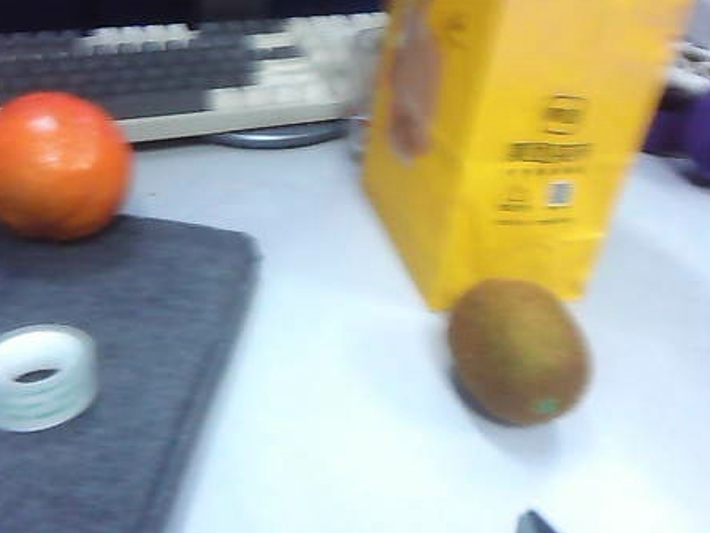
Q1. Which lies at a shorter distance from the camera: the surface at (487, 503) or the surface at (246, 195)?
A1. the surface at (487, 503)

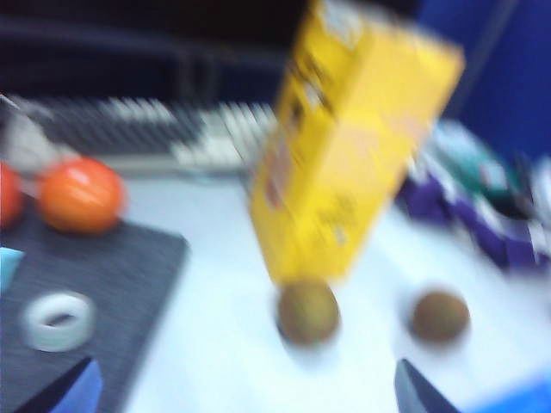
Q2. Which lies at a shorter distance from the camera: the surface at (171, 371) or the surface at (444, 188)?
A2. the surface at (171, 371)

